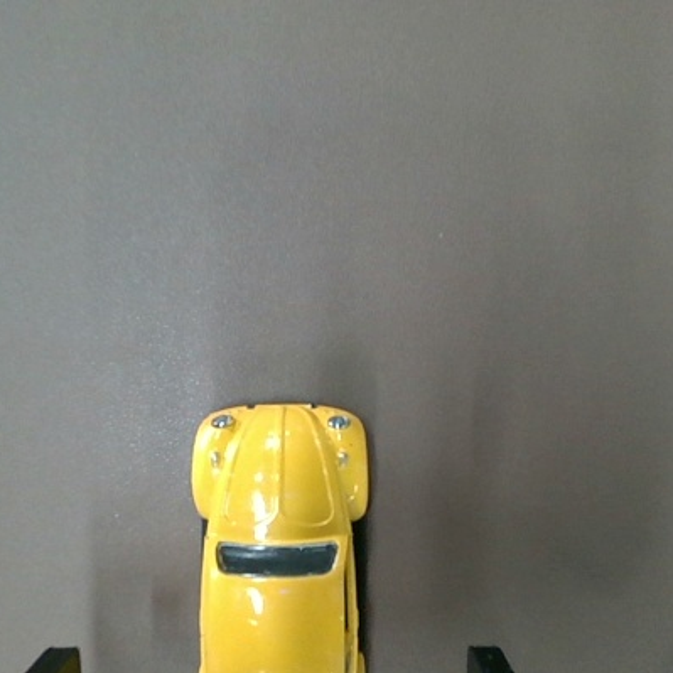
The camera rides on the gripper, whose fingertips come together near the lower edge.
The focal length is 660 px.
fingertip-to-car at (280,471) displacement:
Right by 1mm / up by 47mm / forward by 3mm.
